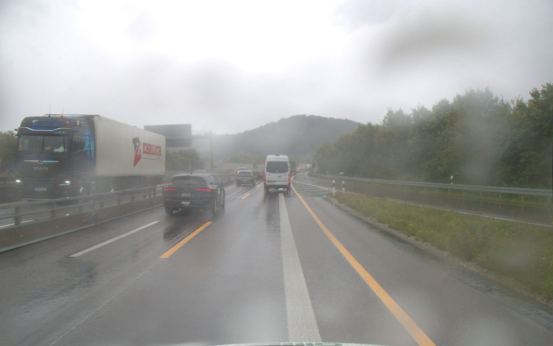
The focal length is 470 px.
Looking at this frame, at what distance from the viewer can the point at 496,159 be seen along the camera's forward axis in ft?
107

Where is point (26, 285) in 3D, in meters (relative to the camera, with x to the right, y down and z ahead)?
(-4.99, 2.14, 9.10)

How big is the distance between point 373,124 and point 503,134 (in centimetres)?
3473

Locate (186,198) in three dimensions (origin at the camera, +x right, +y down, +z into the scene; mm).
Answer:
(-3113, 878, 15310)

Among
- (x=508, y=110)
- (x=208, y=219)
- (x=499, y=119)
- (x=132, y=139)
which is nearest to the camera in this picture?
(x=208, y=219)

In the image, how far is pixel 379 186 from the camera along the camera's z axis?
159ft

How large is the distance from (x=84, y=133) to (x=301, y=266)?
55.0ft

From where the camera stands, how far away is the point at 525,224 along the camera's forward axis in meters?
13.3

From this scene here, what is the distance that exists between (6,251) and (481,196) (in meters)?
26.5

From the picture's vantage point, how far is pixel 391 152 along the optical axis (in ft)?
180

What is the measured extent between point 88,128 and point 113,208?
8.81 metres

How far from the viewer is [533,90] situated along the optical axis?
100ft

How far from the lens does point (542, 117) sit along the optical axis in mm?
29025

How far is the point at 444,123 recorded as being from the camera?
4484 cm

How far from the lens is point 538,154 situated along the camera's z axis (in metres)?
28.9

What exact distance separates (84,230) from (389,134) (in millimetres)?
44181

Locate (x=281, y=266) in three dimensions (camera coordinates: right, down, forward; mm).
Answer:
(8, 1477, 7500)

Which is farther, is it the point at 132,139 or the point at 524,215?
the point at 132,139

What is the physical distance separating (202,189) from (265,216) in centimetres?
1793

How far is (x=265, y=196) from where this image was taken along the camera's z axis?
33.2 m

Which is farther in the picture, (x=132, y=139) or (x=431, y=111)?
(x=431, y=111)

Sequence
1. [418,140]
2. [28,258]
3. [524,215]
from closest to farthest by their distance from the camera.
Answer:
1. [28,258]
2. [524,215]
3. [418,140]

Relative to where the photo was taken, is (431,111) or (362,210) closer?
(362,210)
